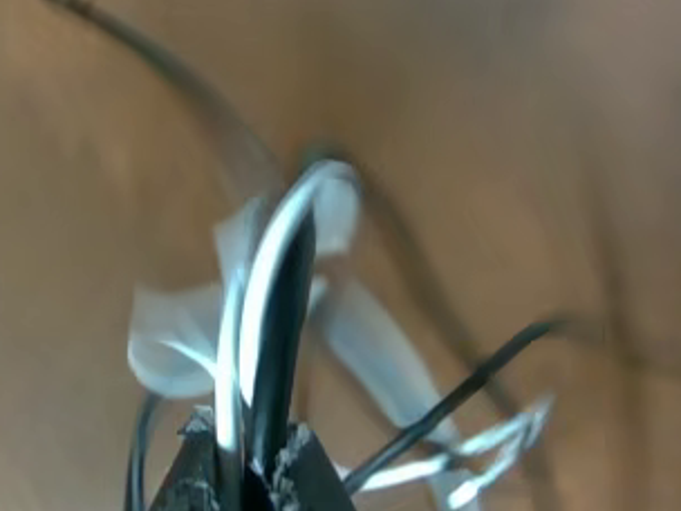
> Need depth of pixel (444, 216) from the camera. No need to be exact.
0.42m.
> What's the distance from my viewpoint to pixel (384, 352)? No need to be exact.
0.39m.
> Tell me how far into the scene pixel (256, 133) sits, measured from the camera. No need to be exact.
0.45m.
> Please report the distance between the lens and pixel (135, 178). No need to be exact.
0.44m.
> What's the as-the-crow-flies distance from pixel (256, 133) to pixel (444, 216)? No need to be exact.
0.13m.
